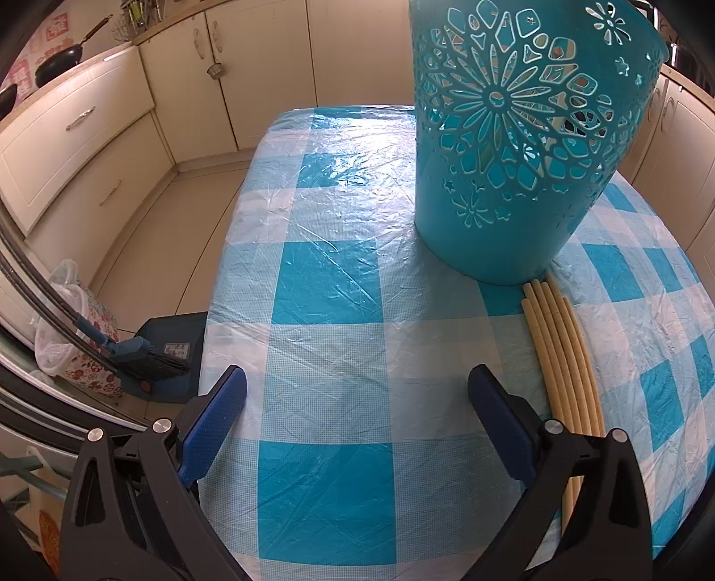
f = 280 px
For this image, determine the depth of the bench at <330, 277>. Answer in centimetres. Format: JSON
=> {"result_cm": 14.8}
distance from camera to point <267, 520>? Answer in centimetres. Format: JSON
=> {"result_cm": 7.8}
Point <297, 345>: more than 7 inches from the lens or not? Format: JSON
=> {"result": false}
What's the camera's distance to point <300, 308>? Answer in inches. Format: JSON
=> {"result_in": 5.4}
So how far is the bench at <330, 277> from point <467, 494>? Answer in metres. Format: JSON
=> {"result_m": 0.126}
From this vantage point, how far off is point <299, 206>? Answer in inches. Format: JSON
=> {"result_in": 7.2}
